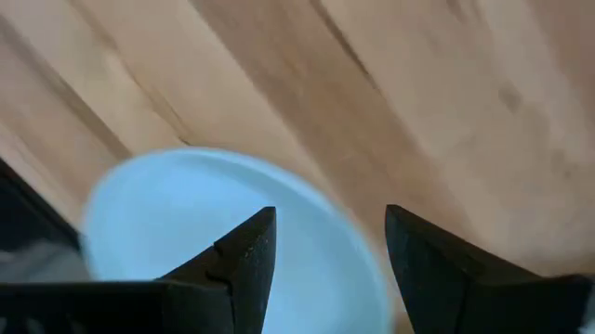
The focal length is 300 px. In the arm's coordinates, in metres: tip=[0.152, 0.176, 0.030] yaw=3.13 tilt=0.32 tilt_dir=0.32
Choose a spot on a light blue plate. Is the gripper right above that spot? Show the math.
Light blue plate: at (172, 199)
Where the gripper would land: (348, 171)
Offset right in the image ~ -0.104 m
Offset up in the image ~ -0.033 m
Image right, in the arm's axes = (cos(yaw), sin(yaw)) = (cos(3.13), sin(3.13)) = (-1.000, 0.012)
Image up, in the arm's axes = (-sin(yaw), cos(yaw)) = (-0.012, -1.000)
Move = offset right * image right + offset up * image up = -0.104 * (-1.000, 0.012) + (-0.033) * (-0.012, -1.000) = (0.104, 0.032) m
New position = tip + move = (0.152, 0.176) + (0.104, 0.032) = (0.256, 0.208) m
Length of the move = sqrt(0.104**2 + 0.032**2) = 0.109 m
Lined up (within 0.02 m)? 0.109 >= 0.02, so no
